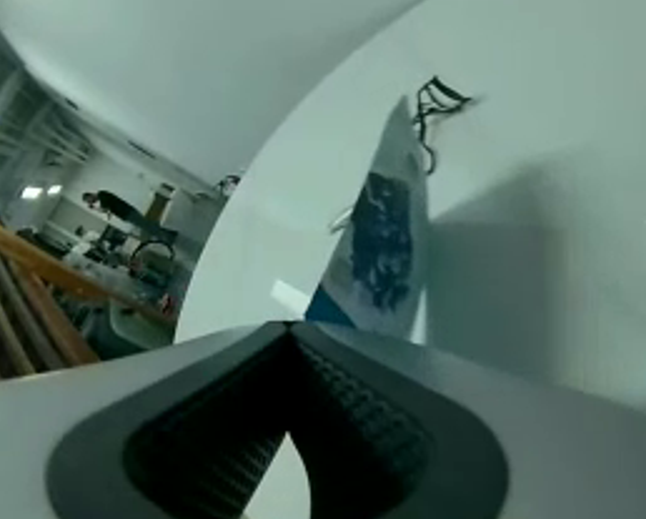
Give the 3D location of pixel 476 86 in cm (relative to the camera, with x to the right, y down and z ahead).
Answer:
(12.5, -12.9, 26.6)

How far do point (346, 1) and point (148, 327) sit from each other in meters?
2.513

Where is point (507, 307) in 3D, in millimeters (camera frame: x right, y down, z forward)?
(93, 27, 192)

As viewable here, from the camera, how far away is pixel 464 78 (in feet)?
0.924

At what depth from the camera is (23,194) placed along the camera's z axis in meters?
3.628

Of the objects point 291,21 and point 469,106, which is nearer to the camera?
point 469,106

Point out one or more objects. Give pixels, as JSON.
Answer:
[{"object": "packet", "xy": [379, 239]}]

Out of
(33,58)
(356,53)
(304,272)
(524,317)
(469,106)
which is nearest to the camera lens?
(524,317)

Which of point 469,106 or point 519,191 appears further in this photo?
point 469,106

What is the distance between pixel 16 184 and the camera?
3550mm

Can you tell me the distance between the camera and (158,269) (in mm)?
3842

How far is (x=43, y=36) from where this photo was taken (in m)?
1.244

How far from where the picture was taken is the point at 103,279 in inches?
119.26

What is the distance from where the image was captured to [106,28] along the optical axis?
88.6 cm

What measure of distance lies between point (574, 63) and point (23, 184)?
4.988m

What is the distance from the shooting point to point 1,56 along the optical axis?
222.6 centimetres

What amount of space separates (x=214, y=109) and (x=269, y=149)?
0.677 metres

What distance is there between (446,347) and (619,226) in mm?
107
